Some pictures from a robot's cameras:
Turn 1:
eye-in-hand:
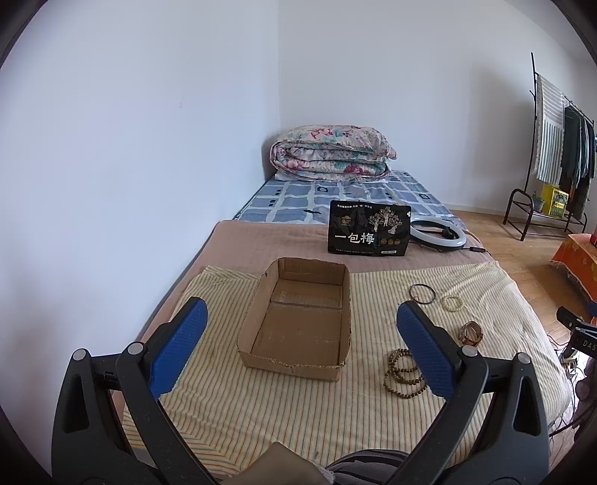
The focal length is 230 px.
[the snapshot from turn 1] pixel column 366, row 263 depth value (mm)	610
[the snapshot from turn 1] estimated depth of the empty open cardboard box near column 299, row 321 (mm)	435
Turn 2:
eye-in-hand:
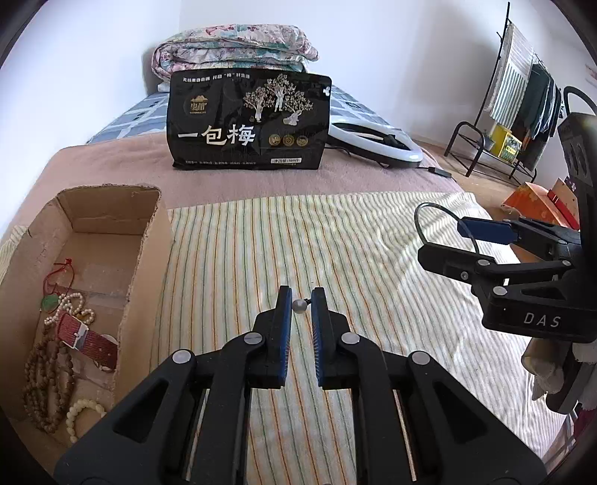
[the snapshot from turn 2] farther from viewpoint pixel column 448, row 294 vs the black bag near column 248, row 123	black bag near column 248, row 123
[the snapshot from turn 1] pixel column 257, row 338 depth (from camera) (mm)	395
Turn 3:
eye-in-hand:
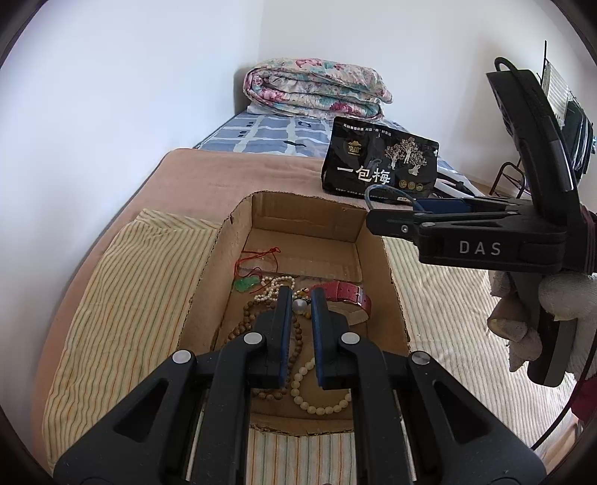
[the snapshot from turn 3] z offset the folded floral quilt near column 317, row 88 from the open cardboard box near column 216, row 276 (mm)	740
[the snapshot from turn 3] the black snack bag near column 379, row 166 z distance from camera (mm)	417
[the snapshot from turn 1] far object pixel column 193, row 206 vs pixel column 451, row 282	pixel column 193, row 206
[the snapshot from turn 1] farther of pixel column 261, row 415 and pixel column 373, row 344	pixel column 373, row 344
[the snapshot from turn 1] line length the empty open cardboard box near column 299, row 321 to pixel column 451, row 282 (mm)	414
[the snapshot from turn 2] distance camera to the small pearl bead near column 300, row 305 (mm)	122
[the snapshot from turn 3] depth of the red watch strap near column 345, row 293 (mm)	197
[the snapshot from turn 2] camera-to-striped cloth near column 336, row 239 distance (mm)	250
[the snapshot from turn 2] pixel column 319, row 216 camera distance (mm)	270
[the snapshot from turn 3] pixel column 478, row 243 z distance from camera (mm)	81
